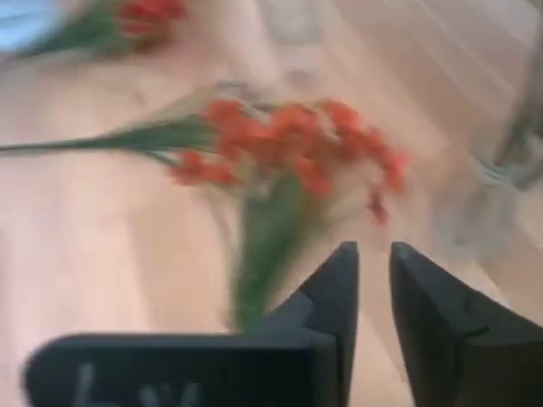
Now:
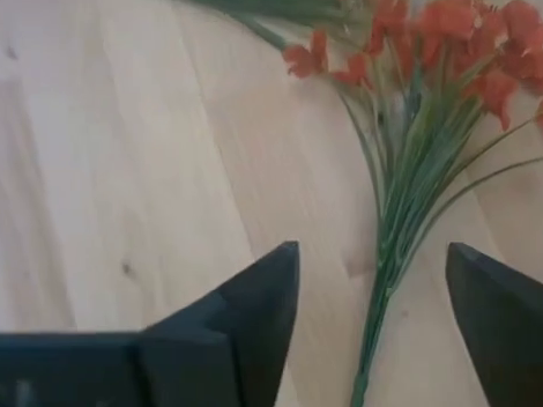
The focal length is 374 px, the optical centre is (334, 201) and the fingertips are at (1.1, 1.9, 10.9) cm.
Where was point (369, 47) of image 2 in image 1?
[229, 157]
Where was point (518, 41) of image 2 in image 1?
[342, 128]
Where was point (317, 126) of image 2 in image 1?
[203, 218]
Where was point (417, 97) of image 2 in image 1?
[276, 183]
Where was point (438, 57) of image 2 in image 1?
[285, 152]
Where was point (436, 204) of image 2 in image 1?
[290, 254]
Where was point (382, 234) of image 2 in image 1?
[245, 290]
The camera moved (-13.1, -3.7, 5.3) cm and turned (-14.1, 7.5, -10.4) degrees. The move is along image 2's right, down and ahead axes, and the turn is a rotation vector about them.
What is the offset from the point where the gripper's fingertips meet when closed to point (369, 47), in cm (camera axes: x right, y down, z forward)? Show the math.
In image 1: (229, 157)
Lens distortion: small
Corrected for the turn = (229, 157) rotated by (14.1, -7.5, 10.4) degrees = (184, 29)
Shift in x = 184 - 369 = -185 px
Pixels from centre = 184 - 334 = -150 px
Depth = (focal length * move right - pixels from centre * move ahead) / shift = (374 * (-13.1) - (-150) * 5.3) / (-185) = (-4899.4 - (-795)) / (-185) = -4104.4 / (-185) = 22.2 cm
Right of the camera = (x - centre x) * depth / focal length = (369 - 334) * 22.2 / 374 = 2.1 cm
Down from the camera = (y - centre y) * depth / focal length = (47 - 201) * 22.2 / 374 = -9.1 cm
From the fingertips = (right, down, depth) - fingertips = (2.1, -9.1, 22.2) - (1.1, 1.9, 10.9) = (1.0, -11.0, 11.3) cm
Is that point where the fingertips would close? no
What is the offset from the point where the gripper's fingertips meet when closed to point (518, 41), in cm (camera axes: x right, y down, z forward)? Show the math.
In image 1: (342, 128)
Lens distortion: small
Corrected for the turn = (342, 128) rotated by (14.1, -7.5, 10.4) degrees = (315, 24)
Shift in x = 315 - 518 = -203 px
Pixels from centre = 315 - 334 = -19 px
Depth = (focal length * move right - pixels from centre * move ahead) / shift = (374 * (-13.1) - (-19) * 5.3) / (-203) = (-4899.4 - (-100.7)) / (-203) = -4798.7 / (-203) = 23.6 cm
Right of the camera = (x - centre x) * depth / focal length = (518 - 334) * 23.6 / 374 = 11.6 cm
Down from the camera = (y - centre y) * depth / focal length = (41 - 201) * 23.6 / 374 = -10.1 cm
From the fingertips = (right, down, depth) - fingertips = (11.6, -10.1, 23.6) - (1.1, 1.9, 10.9) = (10.5, -12.0, 12.7) cm
Is that point where the fingertips would close? no
